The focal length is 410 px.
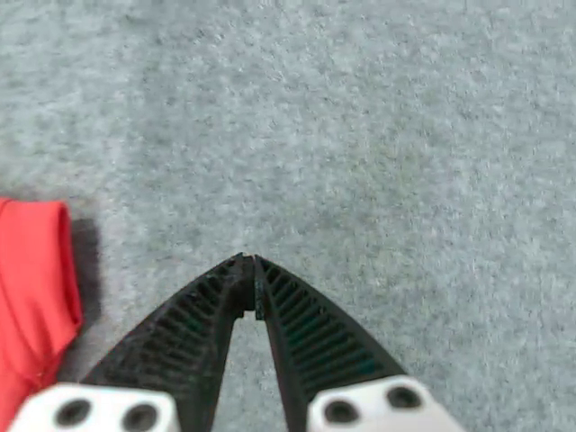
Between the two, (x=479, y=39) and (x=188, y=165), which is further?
(x=479, y=39)

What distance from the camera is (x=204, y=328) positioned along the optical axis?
9.9cm

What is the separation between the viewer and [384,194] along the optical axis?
0.23m

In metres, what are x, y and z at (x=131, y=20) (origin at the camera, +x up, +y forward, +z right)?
(0.096, 0.206, -0.076)

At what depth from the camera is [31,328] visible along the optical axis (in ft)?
0.51

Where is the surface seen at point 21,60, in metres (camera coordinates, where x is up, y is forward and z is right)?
(0.070, 0.191, -0.122)

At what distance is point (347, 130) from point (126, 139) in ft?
0.38

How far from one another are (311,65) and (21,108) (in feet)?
0.48

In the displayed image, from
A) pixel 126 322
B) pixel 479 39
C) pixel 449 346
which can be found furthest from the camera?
pixel 479 39

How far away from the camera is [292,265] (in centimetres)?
20.5

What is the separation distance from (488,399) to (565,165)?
15.3cm

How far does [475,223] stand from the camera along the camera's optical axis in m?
0.23

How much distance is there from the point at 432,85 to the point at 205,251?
16.8 cm

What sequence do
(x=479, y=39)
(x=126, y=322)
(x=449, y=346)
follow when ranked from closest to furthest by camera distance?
(x=126, y=322) < (x=449, y=346) < (x=479, y=39)

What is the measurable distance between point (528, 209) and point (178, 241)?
8.01 inches

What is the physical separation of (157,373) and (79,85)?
161 mm

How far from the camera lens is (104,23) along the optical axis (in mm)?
203

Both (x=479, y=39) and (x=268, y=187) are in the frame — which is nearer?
(x=268, y=187)

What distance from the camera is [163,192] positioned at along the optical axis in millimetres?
193

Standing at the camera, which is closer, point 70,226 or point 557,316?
point 70,226

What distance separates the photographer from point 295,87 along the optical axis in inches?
8.86

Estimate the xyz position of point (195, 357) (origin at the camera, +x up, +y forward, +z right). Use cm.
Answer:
(-3.2, 8.9, -1.9)

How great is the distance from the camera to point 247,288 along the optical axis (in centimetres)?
12.2
